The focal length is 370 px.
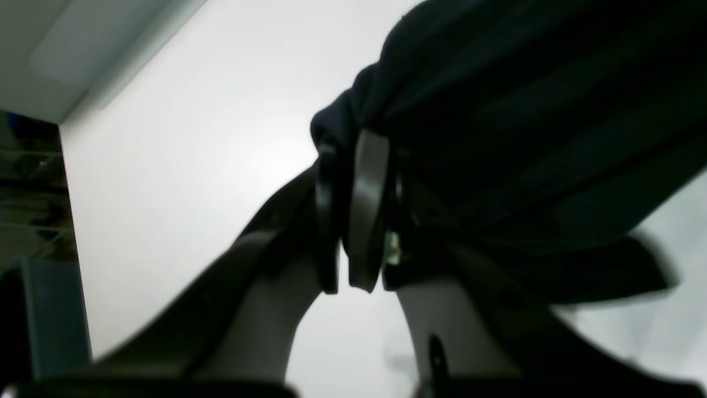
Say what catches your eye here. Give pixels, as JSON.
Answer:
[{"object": "t-shirt", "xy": [556, 92]}]

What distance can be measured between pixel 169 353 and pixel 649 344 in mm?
295

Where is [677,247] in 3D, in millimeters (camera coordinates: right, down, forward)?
(205, 30, 229)

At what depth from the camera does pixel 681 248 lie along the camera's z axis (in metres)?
0.229

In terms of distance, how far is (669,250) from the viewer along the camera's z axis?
228 millimetres

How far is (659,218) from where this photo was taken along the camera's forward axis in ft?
0.741

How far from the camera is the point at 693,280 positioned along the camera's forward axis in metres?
0.229

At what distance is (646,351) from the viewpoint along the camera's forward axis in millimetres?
237

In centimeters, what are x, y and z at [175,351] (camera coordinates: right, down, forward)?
(-2.6, 2.2, 5.4)

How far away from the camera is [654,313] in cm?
23.5

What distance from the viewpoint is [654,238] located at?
0.227 metres

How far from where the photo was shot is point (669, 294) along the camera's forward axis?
0.234 meters
